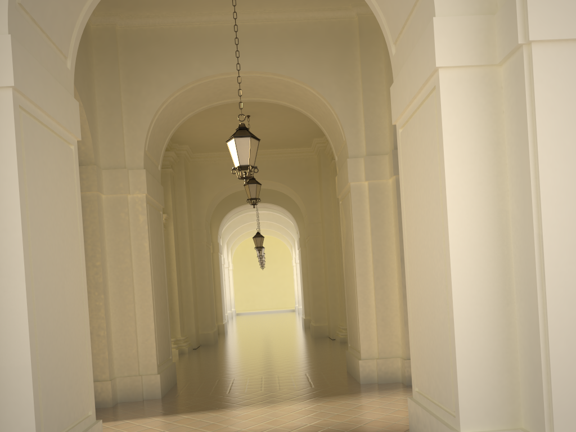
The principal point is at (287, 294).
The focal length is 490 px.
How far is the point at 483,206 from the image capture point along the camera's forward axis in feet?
14.0

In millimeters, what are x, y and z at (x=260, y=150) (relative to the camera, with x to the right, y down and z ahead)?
(-957, -4955, 16936)

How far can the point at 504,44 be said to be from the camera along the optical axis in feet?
13.4

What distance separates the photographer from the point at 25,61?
4291 millimetres

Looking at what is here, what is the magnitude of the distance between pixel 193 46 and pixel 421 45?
5377 mm

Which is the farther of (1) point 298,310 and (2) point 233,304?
(2) point 233,304

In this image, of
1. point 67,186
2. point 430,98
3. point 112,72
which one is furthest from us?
point 112,72

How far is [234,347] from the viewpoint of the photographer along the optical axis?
1573 cm

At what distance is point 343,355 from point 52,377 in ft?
28.8

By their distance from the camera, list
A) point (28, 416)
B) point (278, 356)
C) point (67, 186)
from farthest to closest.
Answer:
point (278, 356)
point (67, 186)
point (28, 416)

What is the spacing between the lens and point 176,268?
50.3 feet

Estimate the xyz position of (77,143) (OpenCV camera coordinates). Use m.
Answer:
(-3.44, -2.48, 8.08)

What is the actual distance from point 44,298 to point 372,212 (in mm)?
5794

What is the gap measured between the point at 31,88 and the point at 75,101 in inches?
42.9

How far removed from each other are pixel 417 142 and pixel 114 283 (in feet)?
18.7

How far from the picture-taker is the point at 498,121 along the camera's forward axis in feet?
14.0

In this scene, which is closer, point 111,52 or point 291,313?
point 111,52

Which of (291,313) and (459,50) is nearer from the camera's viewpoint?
(459,50)

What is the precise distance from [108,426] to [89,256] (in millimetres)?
2873

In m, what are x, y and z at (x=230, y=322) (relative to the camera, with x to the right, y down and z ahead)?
(-3.44, 1.67, 29.38)

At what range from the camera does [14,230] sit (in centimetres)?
410

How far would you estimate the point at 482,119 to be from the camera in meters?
4.26

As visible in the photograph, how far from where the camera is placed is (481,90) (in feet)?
14.0
